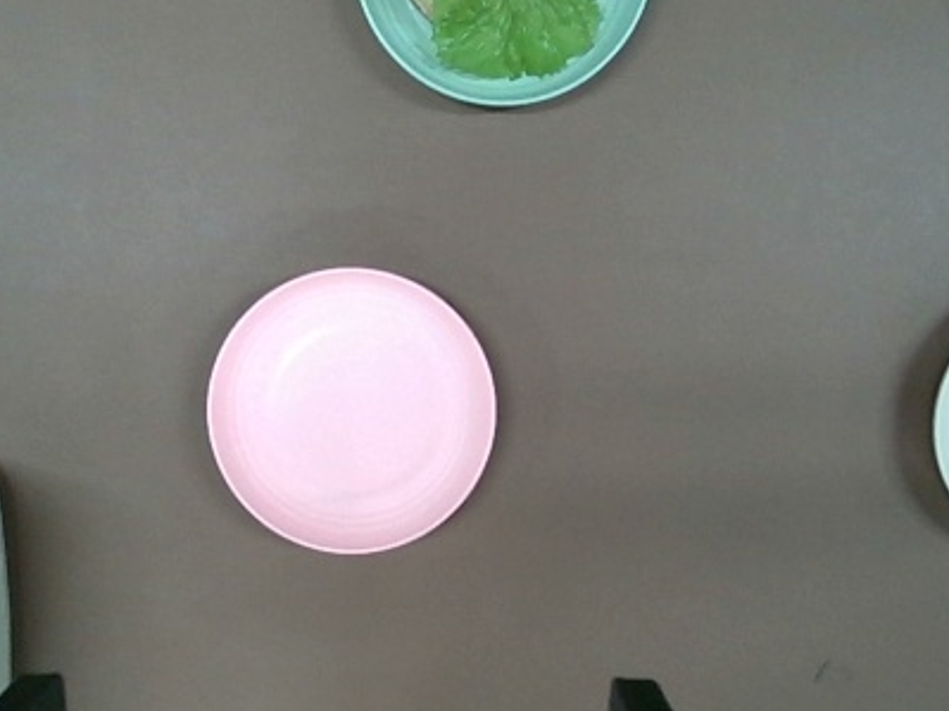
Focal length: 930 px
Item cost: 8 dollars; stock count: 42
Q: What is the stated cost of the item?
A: 8 dollars
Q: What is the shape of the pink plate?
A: The pink plate is round.
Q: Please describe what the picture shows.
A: The picture shows an empty pink plate on a brownish-grey surface, with a partly visible turquoise dish holding a green lettuce leaf at the top, portions of other pale objects at the left and right edges, and two dark gripper tips at the bottom.
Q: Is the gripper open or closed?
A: The gripper is open.
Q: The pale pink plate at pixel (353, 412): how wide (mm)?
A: approximately 199 mm
